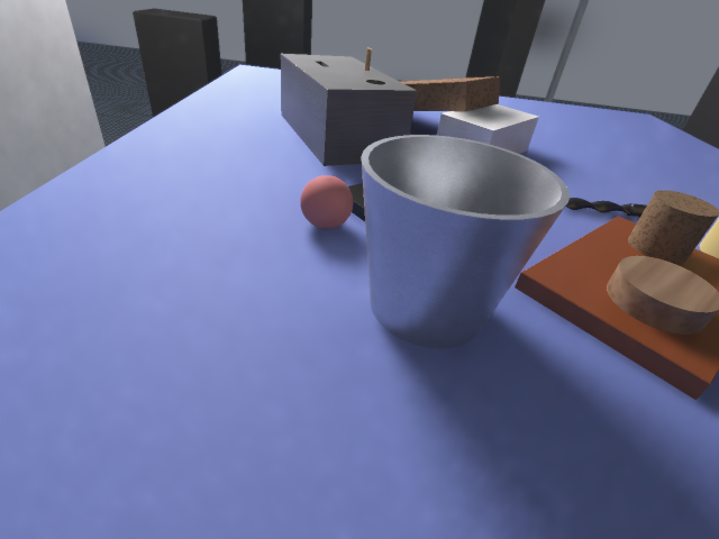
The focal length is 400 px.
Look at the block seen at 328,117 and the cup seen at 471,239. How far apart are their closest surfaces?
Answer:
14.5 cm
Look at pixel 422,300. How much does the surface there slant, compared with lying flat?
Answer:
81°
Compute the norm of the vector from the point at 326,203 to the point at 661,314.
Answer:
18.1 cm
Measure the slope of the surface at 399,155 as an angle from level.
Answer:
80°
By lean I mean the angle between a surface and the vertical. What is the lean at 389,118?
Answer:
0°
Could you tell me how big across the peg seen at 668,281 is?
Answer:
4.7 cm
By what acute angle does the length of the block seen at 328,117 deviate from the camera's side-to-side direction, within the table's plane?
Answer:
67°
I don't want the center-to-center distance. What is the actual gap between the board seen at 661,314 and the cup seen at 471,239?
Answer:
2.8 cm
